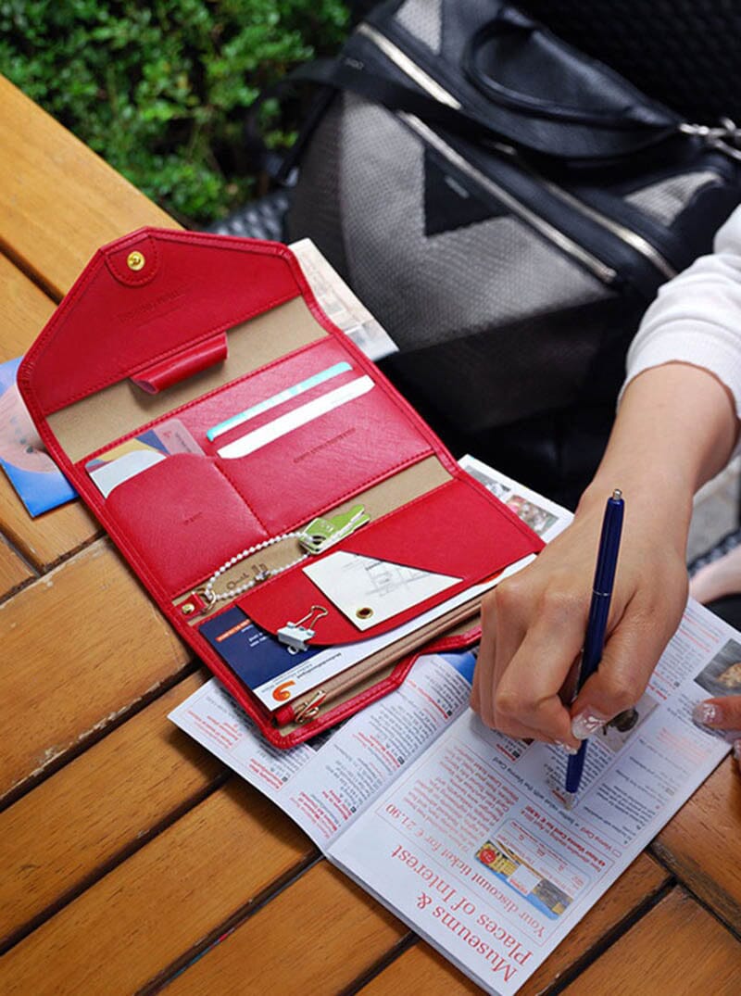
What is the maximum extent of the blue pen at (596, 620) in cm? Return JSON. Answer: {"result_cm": 12.6}
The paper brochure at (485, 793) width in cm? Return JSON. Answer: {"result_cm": 21.8}
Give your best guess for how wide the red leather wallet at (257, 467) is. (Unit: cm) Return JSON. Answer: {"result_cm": 14.4}
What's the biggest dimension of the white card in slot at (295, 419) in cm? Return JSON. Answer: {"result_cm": 7.8}
